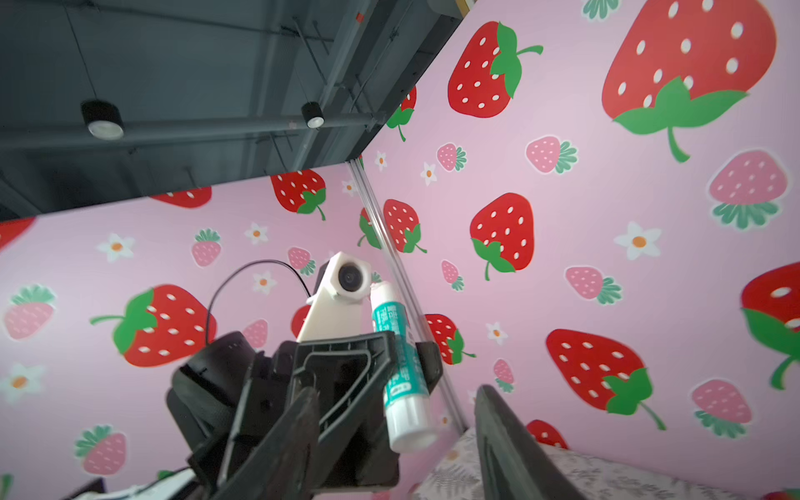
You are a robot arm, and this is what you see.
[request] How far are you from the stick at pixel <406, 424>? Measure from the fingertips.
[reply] About 1.5 centimeters
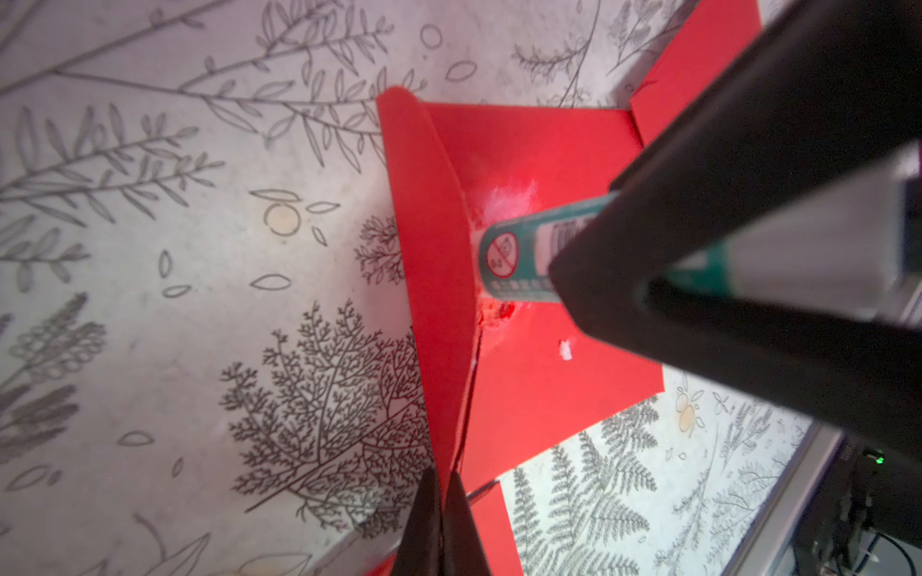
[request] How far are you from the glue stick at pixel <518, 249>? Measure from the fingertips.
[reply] About 6.7 centimeters
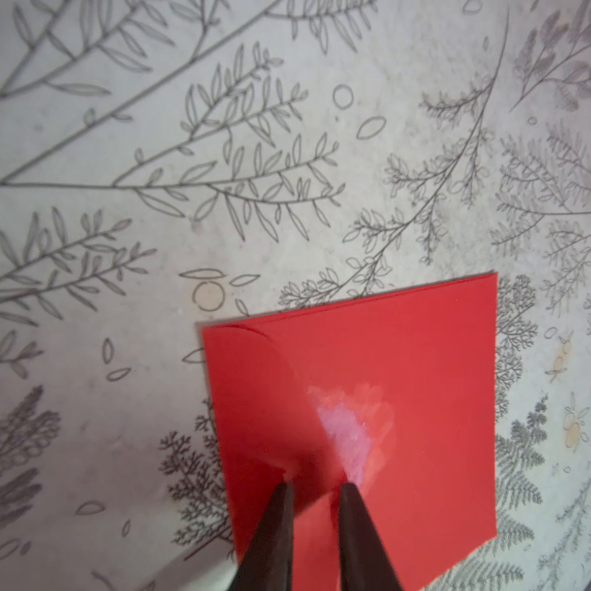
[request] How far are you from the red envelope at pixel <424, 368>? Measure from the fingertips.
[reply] About 5.0 centimeters
